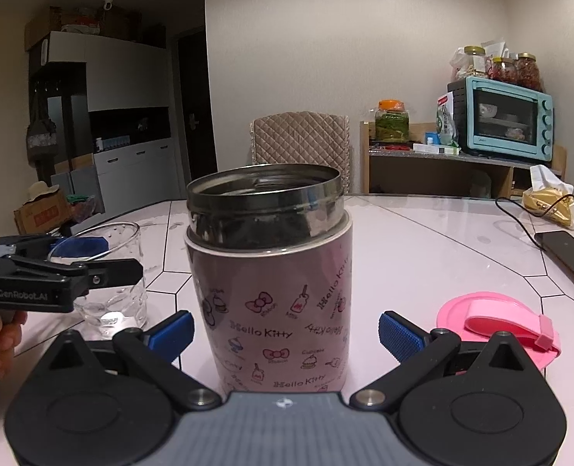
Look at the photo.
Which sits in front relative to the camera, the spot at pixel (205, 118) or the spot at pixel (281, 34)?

The closer one is the spot at pixel (281, 34).

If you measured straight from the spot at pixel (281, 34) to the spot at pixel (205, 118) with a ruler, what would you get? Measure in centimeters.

They're about 189.0 centimetres apart.

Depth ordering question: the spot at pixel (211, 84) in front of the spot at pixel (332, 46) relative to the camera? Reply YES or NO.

NO

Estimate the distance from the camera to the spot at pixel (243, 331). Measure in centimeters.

I'd say 12.0 centimetres.

